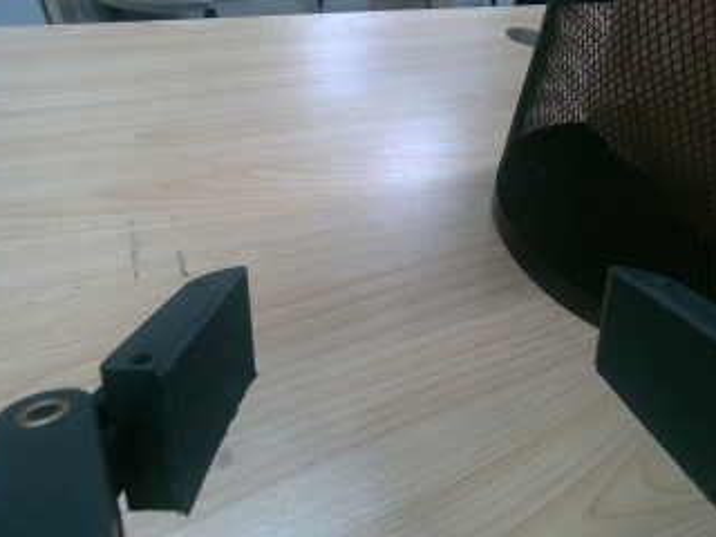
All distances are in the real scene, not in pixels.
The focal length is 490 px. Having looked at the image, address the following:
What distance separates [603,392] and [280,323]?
0.484 ft

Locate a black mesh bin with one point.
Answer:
(708,157)

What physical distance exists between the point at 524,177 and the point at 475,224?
0.151 feet

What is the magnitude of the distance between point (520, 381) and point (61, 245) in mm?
227

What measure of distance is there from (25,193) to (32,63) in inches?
6.07

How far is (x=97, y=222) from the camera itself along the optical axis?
0.26 meters

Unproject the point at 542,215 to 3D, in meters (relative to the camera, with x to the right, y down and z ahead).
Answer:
(0.090, -0.026, 0.234)

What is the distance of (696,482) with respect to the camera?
73 mm

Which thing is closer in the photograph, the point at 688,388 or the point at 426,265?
the point at 688,388

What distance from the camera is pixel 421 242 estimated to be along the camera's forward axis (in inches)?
10.50

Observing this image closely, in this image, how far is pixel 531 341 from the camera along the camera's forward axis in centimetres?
22.8

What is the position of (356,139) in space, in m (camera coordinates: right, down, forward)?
(0.000, -0.087, 0.328)

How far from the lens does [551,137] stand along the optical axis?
0.718 ft

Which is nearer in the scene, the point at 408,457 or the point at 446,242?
the point at 408,457

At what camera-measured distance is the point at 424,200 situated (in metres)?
0.29

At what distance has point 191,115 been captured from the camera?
33.1 cm

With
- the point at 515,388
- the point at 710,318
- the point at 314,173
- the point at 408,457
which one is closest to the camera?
the point at 710,318

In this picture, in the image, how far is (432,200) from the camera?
0.29 metres
